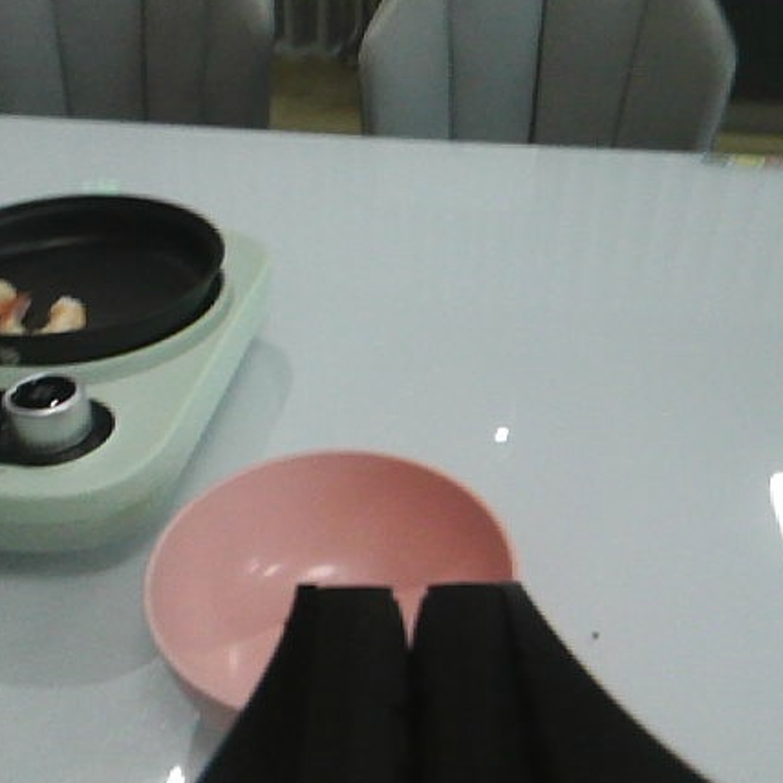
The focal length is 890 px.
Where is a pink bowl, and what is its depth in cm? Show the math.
Location: (328, 516)
Opposite edges: (152, 629), (466, 489)
Size in pixels = sqrt((466 - 152)**2 + (629 - 489)**2) = 344 px
Real size ~ 14.1 cm
Depth = focal length * real size / size in pixels = 890 * 14.1 / 344 = 36.5 cm
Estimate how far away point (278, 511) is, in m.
0.376
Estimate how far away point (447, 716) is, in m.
0.086
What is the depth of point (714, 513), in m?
0.450
